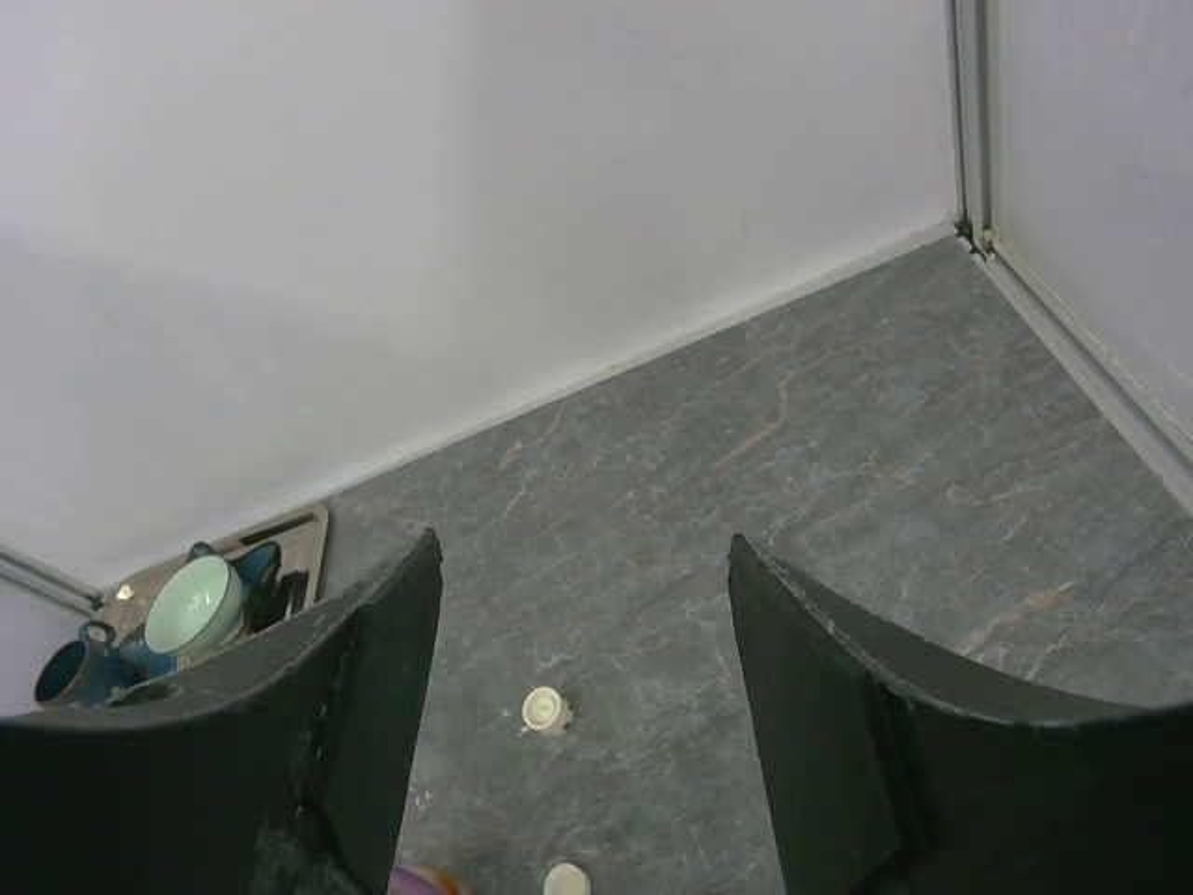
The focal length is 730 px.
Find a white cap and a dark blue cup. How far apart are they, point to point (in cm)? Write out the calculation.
White cap: pixel (545, 709), depth: about 56.4 cm
Dark blue cup: pixel (84, 672), depth: about 77.6 cm
Offset across the image: about 51.1 cm
Depth offset = 77.6 - 56.4 = 21.2 cm
Straight-line distance = sqrt(offset across the image^2 + depth offset^2) = sqrt(51.1^2 + 21.2^2) = 55.3 cm
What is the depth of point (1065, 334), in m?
0.60
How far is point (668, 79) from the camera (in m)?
0.60
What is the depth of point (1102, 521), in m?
0.49
